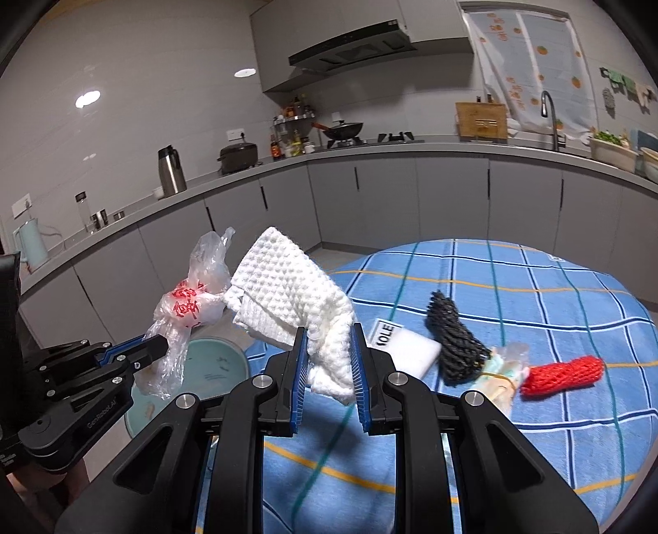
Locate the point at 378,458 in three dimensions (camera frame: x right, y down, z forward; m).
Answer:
(0.045, 0.160, 0.168)

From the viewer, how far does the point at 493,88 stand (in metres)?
1.110

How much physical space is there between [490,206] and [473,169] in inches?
8.69

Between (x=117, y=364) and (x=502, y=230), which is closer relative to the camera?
(x=117, y=364)

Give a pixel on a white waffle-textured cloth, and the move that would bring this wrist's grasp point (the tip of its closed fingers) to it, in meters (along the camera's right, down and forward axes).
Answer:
(287, 299), offset (-0.020, -0.021, -0.003)

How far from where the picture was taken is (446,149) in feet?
3.687

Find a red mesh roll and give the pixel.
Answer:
[564, 376]

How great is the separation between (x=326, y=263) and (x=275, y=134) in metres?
1.338

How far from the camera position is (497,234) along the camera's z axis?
1171 mm

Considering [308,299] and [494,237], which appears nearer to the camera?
[308,299]

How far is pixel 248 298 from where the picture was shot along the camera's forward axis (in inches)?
5.03

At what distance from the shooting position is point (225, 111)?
1.680 meters

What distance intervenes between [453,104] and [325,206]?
1260 mm

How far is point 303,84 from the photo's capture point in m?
1.895

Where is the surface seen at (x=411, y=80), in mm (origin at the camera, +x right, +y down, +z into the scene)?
(650, -1436, 1449)

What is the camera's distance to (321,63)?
1.528m

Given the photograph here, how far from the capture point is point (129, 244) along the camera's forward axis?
927 mm

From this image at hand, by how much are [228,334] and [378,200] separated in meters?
1.215

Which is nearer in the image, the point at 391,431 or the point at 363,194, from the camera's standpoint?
the point at 391,431
